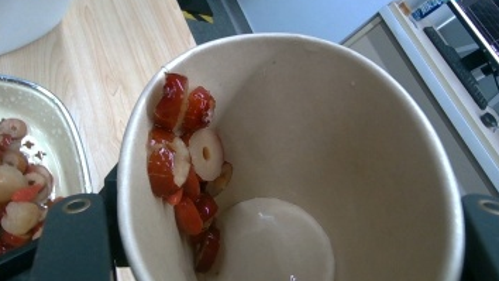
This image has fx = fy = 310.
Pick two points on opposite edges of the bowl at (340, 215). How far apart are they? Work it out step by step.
True size ~ 7.3 cm
Edges: (119, 163), (448, 163)
Size in pixels = 448 - 119 = 329 px
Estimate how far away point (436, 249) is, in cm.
6.2
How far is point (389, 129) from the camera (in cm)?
8.3
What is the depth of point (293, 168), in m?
0.137
